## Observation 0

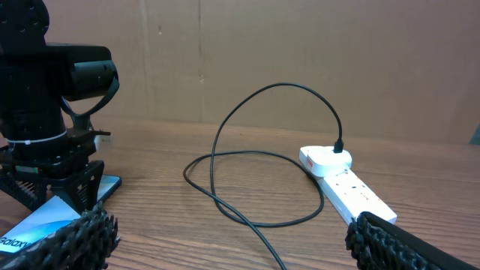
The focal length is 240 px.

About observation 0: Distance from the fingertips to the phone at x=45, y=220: 34.1 centimetres.
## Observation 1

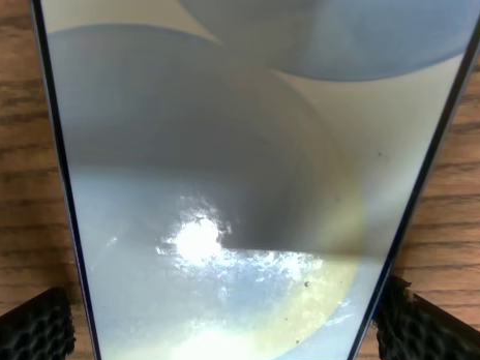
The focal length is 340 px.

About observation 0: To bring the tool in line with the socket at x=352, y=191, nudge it right.
